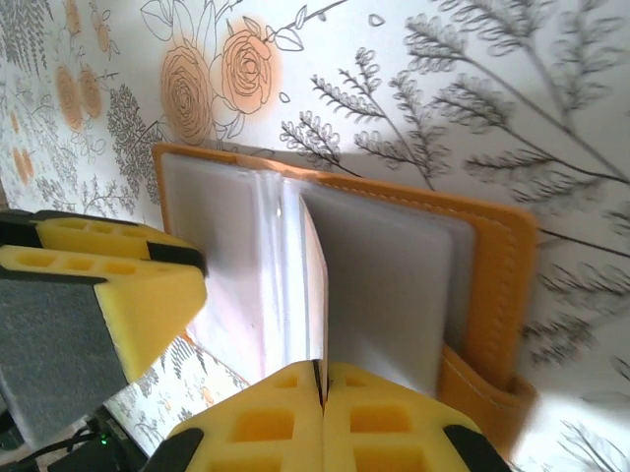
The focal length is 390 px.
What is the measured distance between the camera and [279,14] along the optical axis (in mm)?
112

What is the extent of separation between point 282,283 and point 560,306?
3.30 inches

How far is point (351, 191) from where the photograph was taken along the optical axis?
10.9cm

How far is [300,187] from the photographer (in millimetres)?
119

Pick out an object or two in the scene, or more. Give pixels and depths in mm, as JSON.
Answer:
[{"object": "card holder", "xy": [507, 285], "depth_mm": 85}]

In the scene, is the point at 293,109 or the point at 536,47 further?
the point at 293,109

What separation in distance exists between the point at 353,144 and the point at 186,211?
9.3 cm

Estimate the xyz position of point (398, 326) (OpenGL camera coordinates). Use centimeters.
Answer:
(2.1, -2.4, -10.2)

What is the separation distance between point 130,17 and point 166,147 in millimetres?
59

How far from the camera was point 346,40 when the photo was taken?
9.9cm

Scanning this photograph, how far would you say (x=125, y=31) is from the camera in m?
0.175

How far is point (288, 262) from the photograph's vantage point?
5.12 inches

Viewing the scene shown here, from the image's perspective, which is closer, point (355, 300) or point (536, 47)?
point (536, 47)

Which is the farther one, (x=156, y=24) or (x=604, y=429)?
(x=156, y=24)

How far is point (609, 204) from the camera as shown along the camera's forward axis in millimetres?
71

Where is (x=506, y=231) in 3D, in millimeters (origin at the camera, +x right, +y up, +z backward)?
(41, 1, -83)

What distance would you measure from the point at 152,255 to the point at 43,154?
0.826ft

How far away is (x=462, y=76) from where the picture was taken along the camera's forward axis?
0.082m
